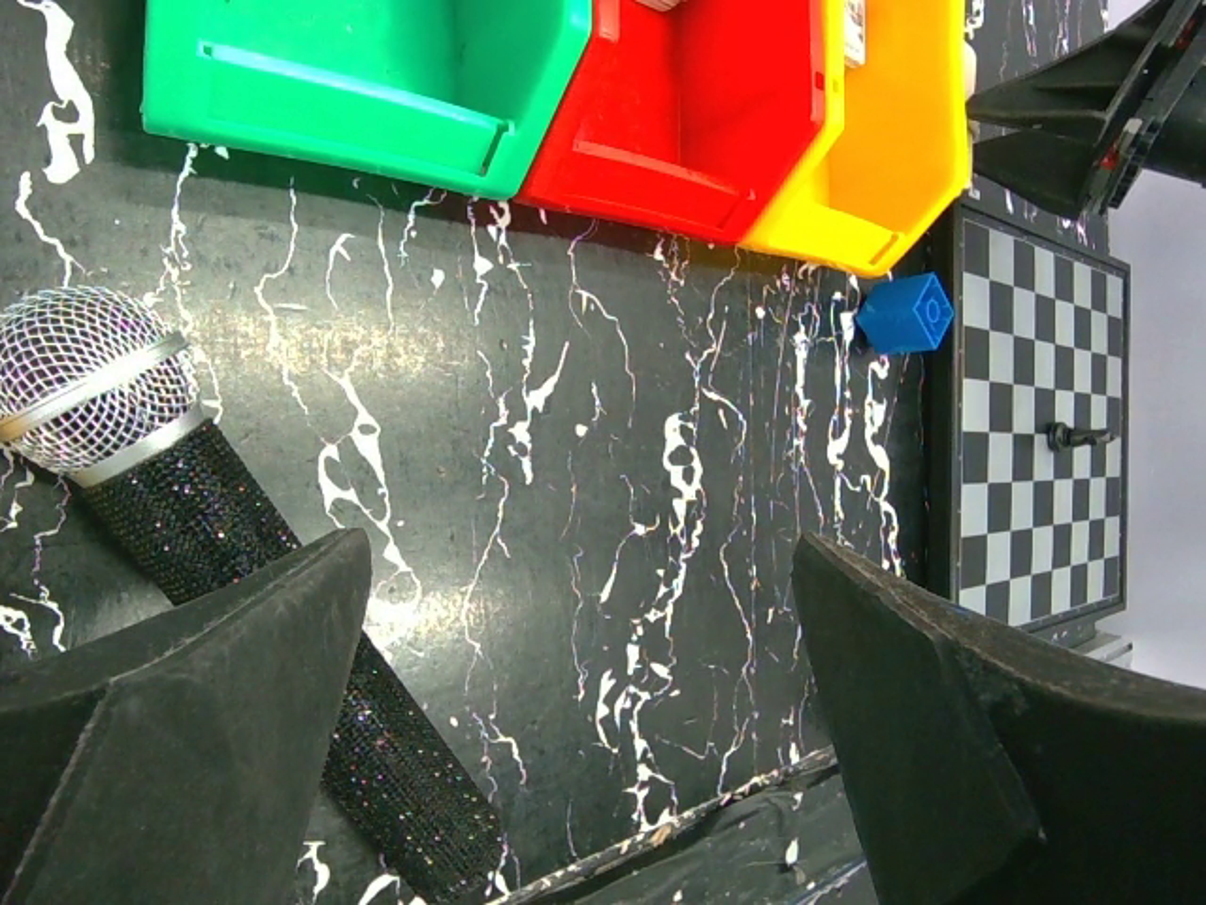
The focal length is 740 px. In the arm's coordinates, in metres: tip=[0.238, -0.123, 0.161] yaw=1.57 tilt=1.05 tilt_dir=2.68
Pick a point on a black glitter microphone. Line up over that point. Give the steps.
Black glitter microphone: pixel (170, 481)
Going straight down, the gripper lands at: (332, 513)
Error right in the image ≈ -0.058 m
Error up in the image ≈ 0.012 m
Image right, in the arm's axes = (cos(yaw), sin(yaw)) = (cos(1.57), sin(1.57)) = (0.001, 1.000)
Image up, in the arm's axes = (-sin(yaw), cos(yaw)) = (-1.000, 0.001)
Move = error right × image right + error up × image up = -0.058 × (0.001, 1.000) + 0.012 × (-1.000, 0.001) = (-0.012, -0.058) m
Goal = tip + move = (0.238, -0.123) + (-0.012, -0.058) = (0.226, -0.181) m
Distance to move = √((-0.012)² + (-0.058)²) = 0.059 m
Lined up already (within 0.02 m)? 0.059 ≥ 0.02, so no
